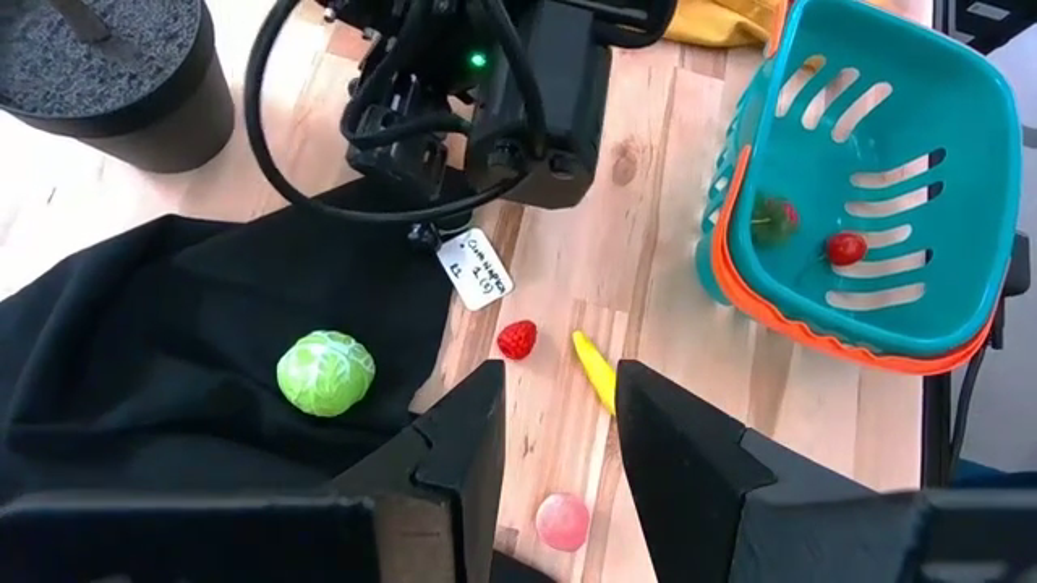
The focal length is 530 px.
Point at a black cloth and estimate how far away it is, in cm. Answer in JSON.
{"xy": [146, 324], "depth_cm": 30.4}
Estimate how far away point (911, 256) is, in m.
0.361
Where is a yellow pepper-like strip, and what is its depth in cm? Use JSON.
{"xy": [595, 370], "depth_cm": 34.4}
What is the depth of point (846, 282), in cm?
39.0
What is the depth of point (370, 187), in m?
0.352
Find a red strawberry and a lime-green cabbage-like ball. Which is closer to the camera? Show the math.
Red strawberry: pixel (517, 337), depth ≈ 33.7 cm
Lime-green cabbage-like ball: pixel (326, 371), depth ≈ 29.0 cm
Compare the depths: 29.0 < 33.7
Answer: lime-green cabbage-like ball
